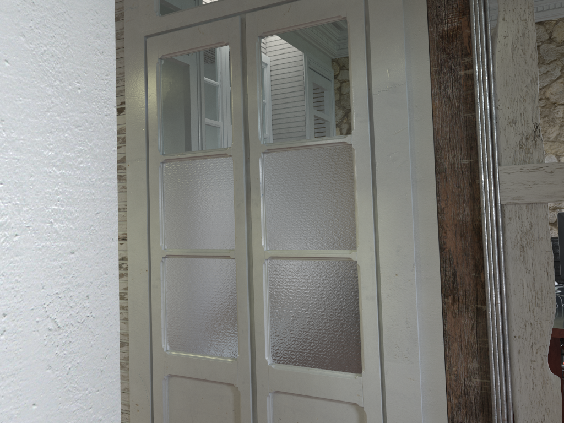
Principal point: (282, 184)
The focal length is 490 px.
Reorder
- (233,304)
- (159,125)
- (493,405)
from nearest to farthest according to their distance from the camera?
(493,405)
(233,304)
(159,125)

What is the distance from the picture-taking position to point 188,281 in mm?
2054

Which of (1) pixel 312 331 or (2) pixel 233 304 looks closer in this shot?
(1) pixel 312 331

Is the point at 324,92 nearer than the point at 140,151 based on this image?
Yes

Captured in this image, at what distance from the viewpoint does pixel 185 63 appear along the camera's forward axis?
6.89ft

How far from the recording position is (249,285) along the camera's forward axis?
6.32 feet

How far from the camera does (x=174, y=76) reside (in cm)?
212

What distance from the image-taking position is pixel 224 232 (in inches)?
78.0

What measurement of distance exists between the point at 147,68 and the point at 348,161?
3.48 feet

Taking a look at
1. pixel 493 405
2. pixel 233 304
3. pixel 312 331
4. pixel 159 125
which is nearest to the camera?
pixel 493 405

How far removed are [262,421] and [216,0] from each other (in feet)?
5.55

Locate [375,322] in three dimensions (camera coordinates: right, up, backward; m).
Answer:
(0.32, -0.47, -1.67)

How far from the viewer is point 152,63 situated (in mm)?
2165

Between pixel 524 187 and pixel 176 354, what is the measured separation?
1.49 metres

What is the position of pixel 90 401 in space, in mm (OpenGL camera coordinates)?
(-132, -150, -336)

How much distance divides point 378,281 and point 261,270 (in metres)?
0.45

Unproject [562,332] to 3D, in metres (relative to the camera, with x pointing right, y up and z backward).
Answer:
(1.21, -0.64, -2.10)

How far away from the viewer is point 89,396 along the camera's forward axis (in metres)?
0.34

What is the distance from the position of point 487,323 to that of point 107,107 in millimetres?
1459

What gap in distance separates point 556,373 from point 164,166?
250 cm

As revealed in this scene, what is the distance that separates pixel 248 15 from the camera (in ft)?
6.38

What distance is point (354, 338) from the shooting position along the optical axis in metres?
1.72

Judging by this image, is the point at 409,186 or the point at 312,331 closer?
the point at 409,186
